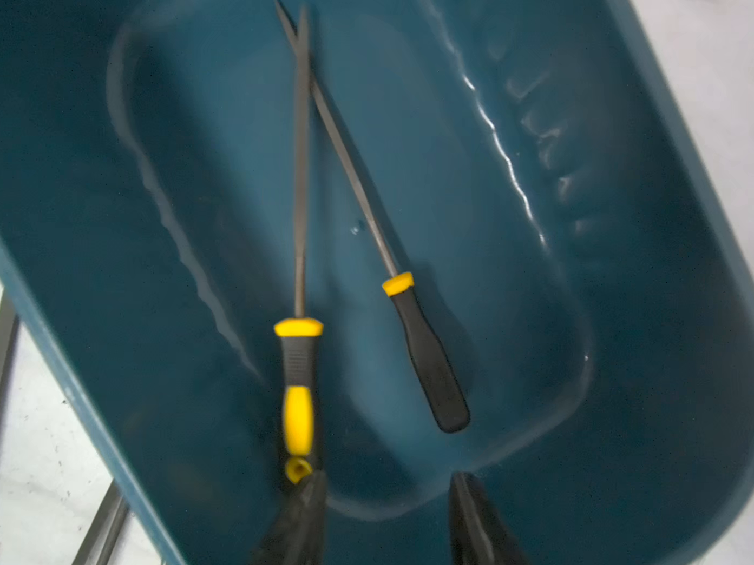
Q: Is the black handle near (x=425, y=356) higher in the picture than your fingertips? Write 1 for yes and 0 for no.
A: 1
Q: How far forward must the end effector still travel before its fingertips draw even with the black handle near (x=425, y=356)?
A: 2.2 in
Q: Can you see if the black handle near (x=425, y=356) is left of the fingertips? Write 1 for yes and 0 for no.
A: 0
